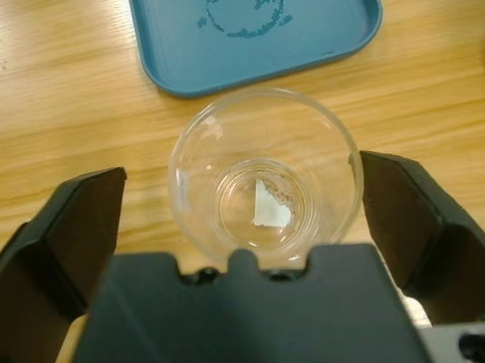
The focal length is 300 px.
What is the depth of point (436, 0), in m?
0.214
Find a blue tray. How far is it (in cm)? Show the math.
Location: (235, 8)
Edges: (132, 13), (380, 13)
Apparent size = 380 - 132 = 248 px
Real size: about 17.7 cm
Distance from the camera = focal length * real size / apparent size = 300 * 17.7 / 248 = 21.4 cm
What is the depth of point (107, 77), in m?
0.218
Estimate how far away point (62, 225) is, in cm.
7.8
